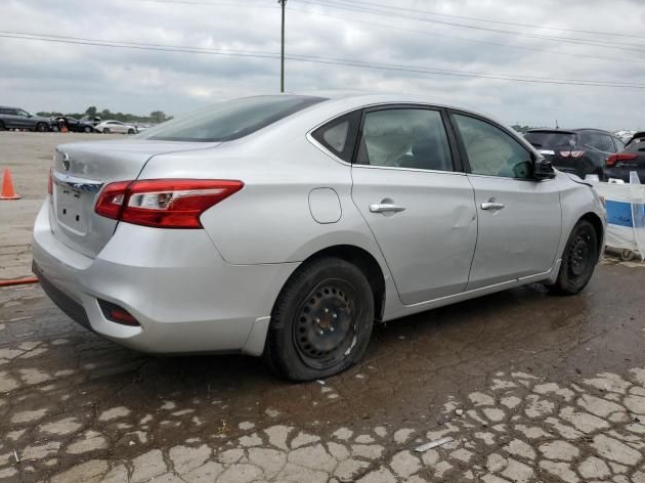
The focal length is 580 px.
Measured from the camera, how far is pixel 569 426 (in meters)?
2.91

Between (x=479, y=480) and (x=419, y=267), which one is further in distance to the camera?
(x=419, y=267)

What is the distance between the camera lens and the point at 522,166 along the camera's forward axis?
4.43 meters

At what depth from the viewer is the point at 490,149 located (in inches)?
167

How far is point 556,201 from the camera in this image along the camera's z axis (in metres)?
4.63

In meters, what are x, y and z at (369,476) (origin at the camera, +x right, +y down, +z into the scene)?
(0.20, 0.99, 2.43)

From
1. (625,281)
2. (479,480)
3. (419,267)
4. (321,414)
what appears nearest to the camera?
(479,480)

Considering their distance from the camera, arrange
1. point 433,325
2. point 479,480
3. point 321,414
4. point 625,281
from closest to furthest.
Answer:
point 479,480, point 321,414, point 433,325, point 625,281

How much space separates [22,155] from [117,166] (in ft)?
64.7

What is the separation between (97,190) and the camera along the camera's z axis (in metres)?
2.78

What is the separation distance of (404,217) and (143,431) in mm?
1817

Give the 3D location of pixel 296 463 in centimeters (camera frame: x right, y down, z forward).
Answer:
(-11, 96, 251)

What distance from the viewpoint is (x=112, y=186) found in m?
2.69

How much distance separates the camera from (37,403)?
9.69 ft

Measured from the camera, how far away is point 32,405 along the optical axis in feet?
9.62

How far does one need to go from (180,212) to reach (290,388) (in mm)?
1206

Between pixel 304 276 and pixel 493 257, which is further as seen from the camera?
pixel 493 257

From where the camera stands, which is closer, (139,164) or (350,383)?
(139,164)

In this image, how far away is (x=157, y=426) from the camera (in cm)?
277

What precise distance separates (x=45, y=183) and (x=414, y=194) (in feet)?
37.3

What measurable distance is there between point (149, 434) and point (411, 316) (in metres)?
2.44

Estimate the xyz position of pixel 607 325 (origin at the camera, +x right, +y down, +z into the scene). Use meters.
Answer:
(2.23, 0.66, 4.53)

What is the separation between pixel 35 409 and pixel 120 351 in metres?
0.78
